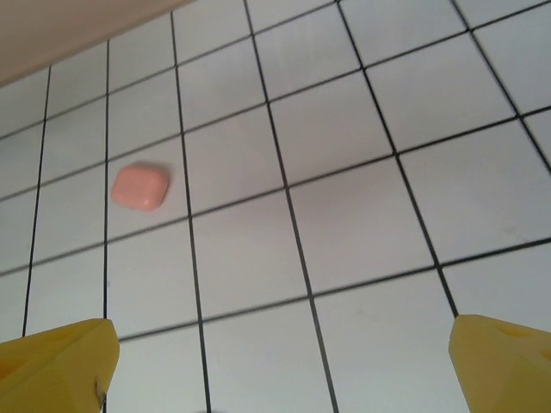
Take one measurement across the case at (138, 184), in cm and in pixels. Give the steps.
Actual size ≈ 5.8 cm
Opposite edges: (115, 179), (168, 191)
Size in the image = √((168 − 115)² + (191 − 179)²) = 54 px
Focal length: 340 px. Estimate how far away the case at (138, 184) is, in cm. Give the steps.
Distance = focal length × actual size / size in the image = 340 × 5.8 / 54 = 36.5 cm
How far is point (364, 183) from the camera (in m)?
0.292
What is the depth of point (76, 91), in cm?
45.1
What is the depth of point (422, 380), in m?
0.233
